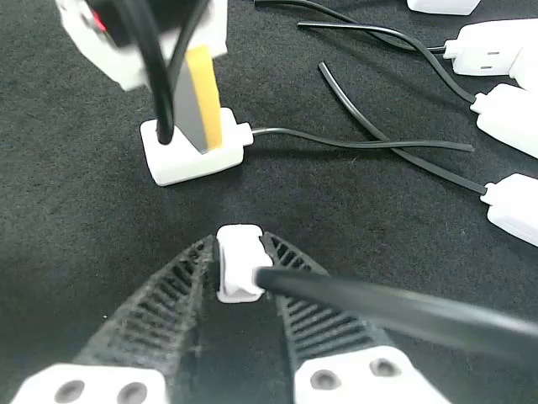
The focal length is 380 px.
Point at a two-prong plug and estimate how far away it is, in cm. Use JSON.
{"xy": [236, 276], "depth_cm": 11.8}
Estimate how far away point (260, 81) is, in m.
0.23
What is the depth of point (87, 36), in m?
0.11
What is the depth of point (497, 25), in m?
0.23
